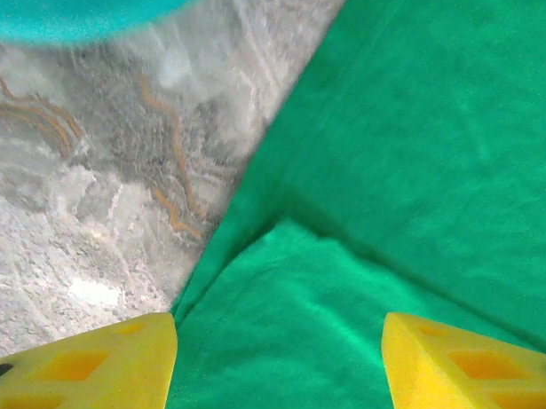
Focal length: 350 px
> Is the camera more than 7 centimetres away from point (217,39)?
yes
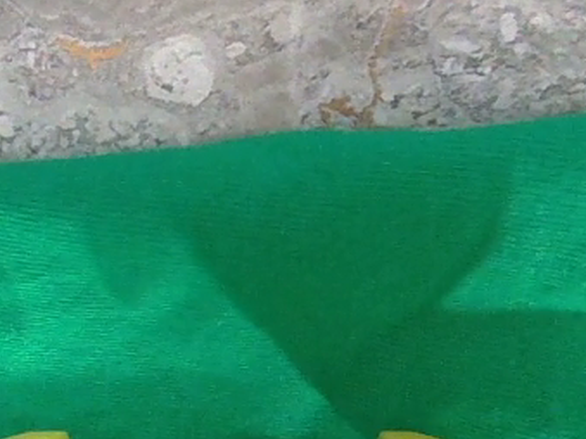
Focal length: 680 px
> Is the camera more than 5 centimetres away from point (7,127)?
yes
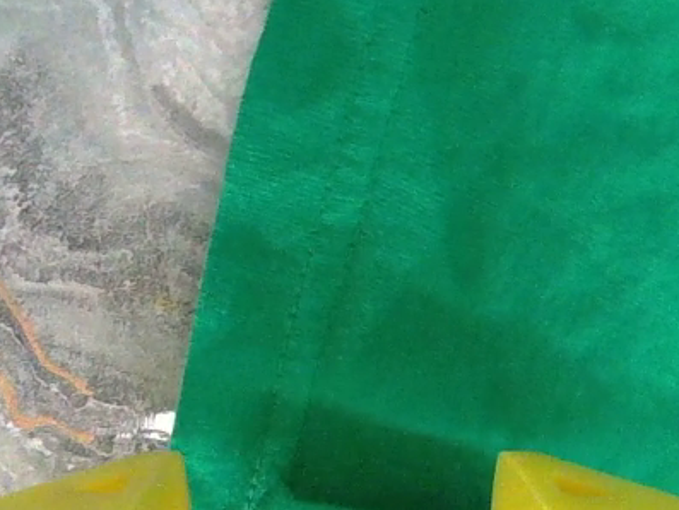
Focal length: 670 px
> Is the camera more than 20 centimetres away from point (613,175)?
no
